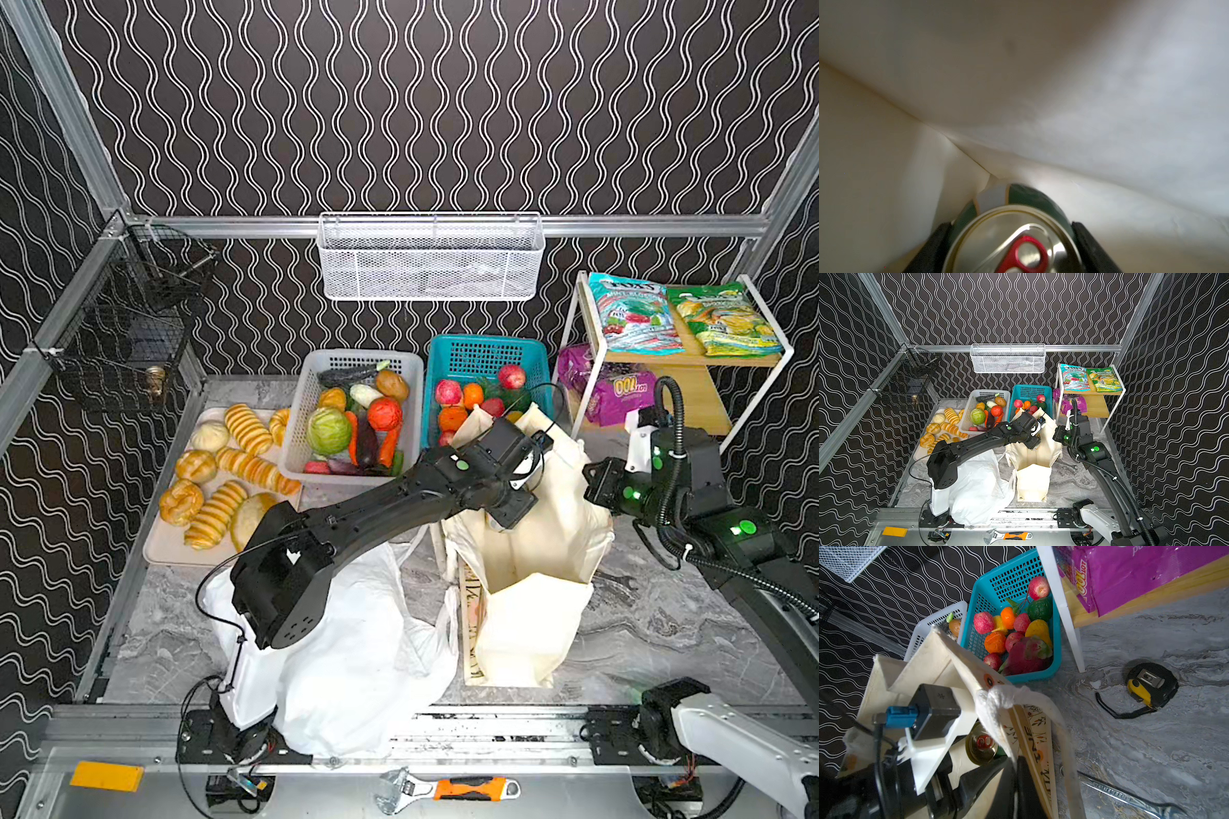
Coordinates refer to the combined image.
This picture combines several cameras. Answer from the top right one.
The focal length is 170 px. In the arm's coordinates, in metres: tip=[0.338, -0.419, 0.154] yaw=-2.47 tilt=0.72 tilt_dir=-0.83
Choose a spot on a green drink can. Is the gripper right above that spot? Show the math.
Green drink can: pixel (1013, 258)
Going straight down, the gripper lands at: (1012, 235)
Error right in the picture ≈ 0.002 m
Error up in the picture ≈ -0.001 m
Picture right, in the arm's axes = (cos(yaw), sin(yaw)) = (cos(-2.47), sin(-2.47)) = (-0.783, -0.622)
Picture up, in the arm's axes = (-sin(yaw), cos(yaw)) = (0.622, -0.783)
Move = error right × picture right + error up × picture up = 0.002 × (-0.783, -0.622) + (-0.001) × (0.622, -0.783) = (-0.002, 0.000) m
Target = tip + move = (0.338, -0.419) + (-0.002, 0.000) = (0.336, -0.419) m
Length of the move = √((-0.002)² + 0.000²) = 0.002 m
Lined up (within 0.02 m)? 0.002 < 0.02, so yes
